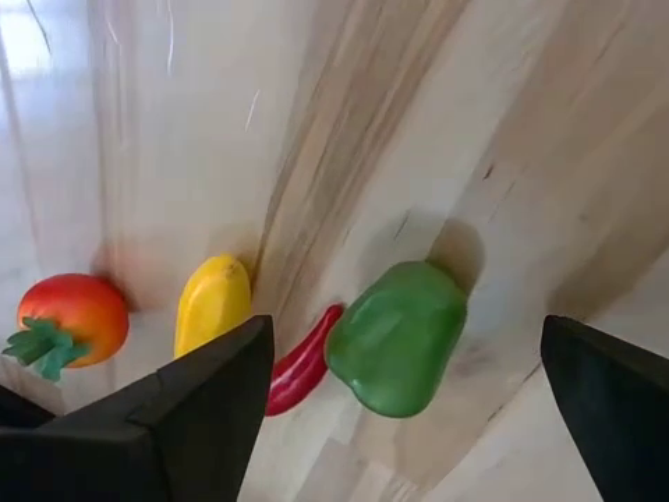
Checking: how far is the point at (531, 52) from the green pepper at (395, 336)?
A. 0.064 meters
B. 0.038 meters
A
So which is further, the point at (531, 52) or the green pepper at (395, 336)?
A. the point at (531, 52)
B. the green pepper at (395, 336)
B
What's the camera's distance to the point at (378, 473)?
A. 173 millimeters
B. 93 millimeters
A
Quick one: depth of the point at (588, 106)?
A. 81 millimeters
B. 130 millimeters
A
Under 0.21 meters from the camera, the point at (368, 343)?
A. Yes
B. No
A
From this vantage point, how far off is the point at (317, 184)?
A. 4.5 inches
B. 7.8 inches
A
